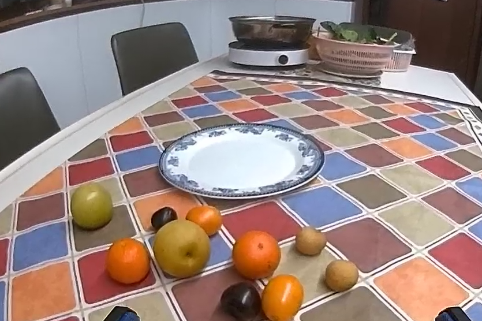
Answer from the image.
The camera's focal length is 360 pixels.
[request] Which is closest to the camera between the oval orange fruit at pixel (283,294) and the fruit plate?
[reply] the oval orange fruit
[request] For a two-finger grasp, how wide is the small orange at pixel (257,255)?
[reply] 0.040 meters
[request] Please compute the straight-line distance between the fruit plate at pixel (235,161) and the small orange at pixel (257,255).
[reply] 0.218 meters
